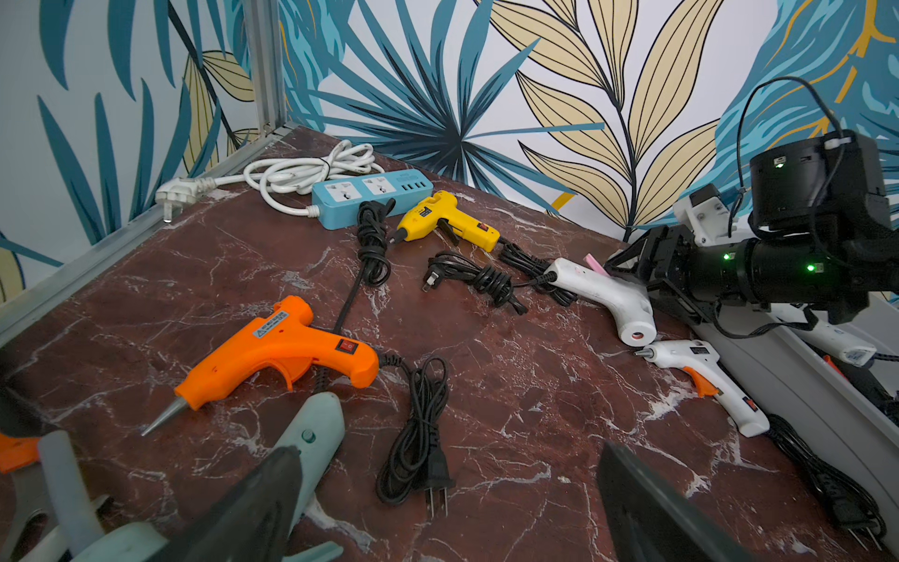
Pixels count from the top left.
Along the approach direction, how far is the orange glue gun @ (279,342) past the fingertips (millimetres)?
The forward offset of the orange glue gun @ (279,342) from the gripper's fingertips along the tool axis is 135 millimetres.

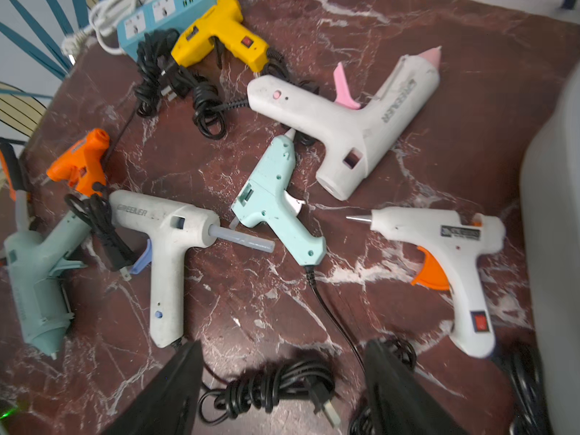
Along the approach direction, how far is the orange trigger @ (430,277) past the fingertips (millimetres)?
The forward offset of the orange trigger @ (430,277) from the gripper's fingertips along the tool axis is 109 millimetres.

